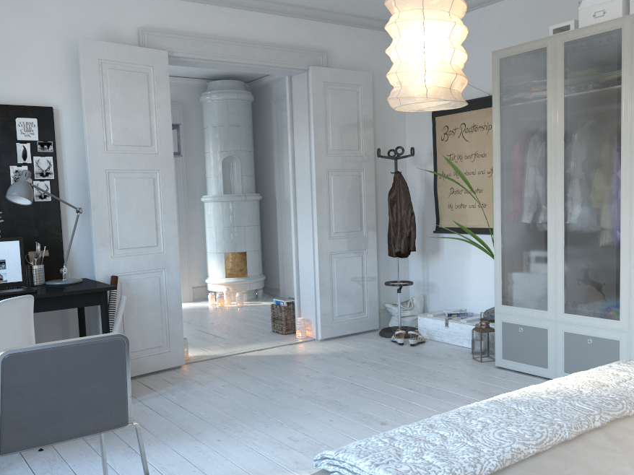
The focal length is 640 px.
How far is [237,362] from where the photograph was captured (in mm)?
4920

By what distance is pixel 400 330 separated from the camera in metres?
5.30

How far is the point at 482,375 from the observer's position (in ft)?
14.2

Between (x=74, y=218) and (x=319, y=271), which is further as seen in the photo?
(x=319, y=271)

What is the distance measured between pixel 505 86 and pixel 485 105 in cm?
197

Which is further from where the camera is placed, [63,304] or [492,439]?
[63,304]

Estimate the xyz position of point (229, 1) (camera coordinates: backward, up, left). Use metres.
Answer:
(-4.97, 1.81, 0.67)

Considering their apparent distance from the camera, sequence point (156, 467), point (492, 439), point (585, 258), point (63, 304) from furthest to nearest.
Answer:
point (585, 258) > point (63, 304) > point (156, 467) > point (492, 439)

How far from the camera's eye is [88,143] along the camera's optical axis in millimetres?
4257

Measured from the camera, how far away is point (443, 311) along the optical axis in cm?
554

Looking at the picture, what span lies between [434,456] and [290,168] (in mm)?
4426

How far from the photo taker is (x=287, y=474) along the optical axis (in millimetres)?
2835

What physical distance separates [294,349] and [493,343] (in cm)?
160

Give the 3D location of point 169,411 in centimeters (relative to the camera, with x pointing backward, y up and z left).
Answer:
(-376, -104, 88)

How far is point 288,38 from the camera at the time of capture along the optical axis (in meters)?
5.37

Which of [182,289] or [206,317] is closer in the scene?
[206,317]

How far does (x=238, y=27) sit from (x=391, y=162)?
1891 mm

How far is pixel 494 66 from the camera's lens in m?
4.39

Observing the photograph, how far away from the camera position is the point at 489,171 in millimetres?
5358

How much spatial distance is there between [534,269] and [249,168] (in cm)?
357

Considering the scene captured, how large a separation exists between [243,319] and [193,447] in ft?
11.7

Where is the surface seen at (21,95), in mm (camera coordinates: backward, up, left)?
(-4172, 928, 1934)

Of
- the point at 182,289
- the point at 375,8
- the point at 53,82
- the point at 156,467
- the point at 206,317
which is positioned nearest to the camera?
the point at 156,467
